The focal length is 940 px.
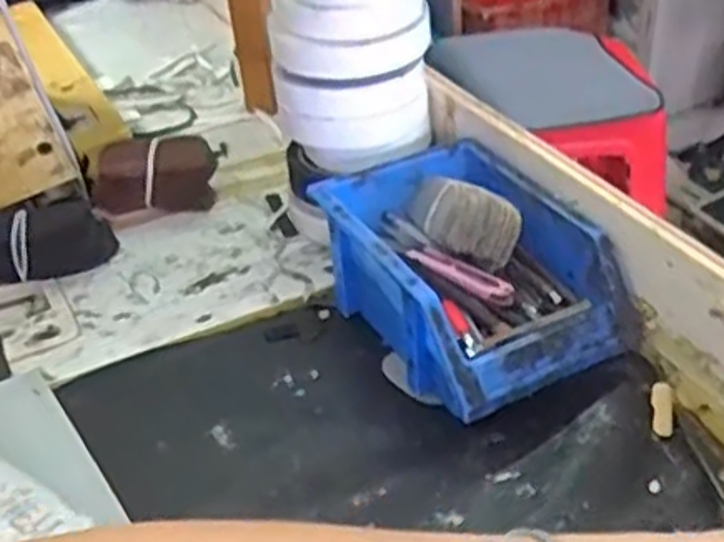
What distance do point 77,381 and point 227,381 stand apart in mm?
89

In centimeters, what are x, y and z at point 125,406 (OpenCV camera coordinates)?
(-13.6, 7.9, 55.3)

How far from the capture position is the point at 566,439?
484mm

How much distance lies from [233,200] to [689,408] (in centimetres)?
39.3

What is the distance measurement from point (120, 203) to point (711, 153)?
2313mm

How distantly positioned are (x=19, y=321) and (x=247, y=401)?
0.179 meters

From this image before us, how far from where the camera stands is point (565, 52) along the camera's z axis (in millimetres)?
1736

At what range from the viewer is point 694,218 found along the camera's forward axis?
2292mm

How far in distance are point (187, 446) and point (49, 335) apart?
139mm

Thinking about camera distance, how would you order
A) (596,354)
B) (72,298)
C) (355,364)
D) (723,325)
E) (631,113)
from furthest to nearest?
(631,113) → (72,298) → (355,364) → (596,354) → (723,325)

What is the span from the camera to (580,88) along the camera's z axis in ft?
5.474

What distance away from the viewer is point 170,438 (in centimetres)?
53.1

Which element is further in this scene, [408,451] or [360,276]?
[360,276]

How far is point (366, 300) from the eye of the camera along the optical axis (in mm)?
603

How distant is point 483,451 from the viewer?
49.1cm

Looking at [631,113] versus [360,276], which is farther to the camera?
[631,113]

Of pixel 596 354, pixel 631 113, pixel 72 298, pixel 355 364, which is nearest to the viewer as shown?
pixel 596 354

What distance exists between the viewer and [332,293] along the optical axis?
0.620m

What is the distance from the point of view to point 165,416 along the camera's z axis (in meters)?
0.542

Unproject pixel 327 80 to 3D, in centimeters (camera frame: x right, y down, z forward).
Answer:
(-2.1, -12.2, 61.2)

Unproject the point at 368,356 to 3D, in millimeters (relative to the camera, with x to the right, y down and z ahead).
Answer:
(5, 53, 573)
